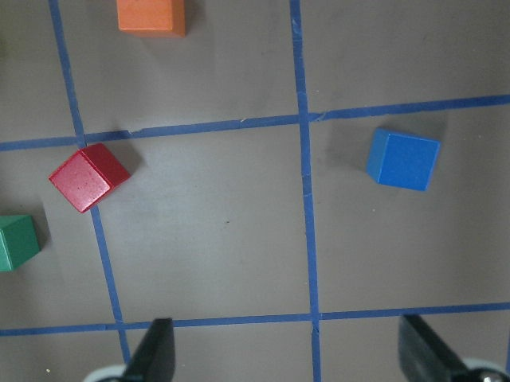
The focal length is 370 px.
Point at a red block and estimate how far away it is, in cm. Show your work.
Position in the image: (92, 173)
Edges: (64, 196), (112, 156)
Span in the image = √((112 − 64)² + (196 − 156)²) = 62 px
Actual span ≈ 6.4 cm
Depth = focal length × actual span / span in the image = 370 × 6.4 / 62 = 38.2 cm
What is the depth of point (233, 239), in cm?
43.1
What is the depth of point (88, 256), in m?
0.447
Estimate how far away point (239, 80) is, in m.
0.383
